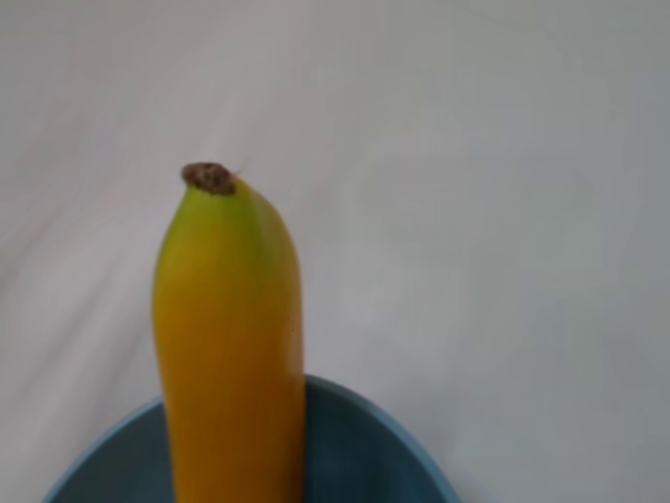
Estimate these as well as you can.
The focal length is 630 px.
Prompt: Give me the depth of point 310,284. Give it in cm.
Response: 30.6 centimetres

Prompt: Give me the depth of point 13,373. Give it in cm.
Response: 33.0 centimetres

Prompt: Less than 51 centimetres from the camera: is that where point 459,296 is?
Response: Yes

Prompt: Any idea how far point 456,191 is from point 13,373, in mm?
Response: 245 millimetres

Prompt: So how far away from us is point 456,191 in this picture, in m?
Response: 0.311 metres

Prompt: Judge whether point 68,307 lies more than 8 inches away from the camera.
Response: Yes

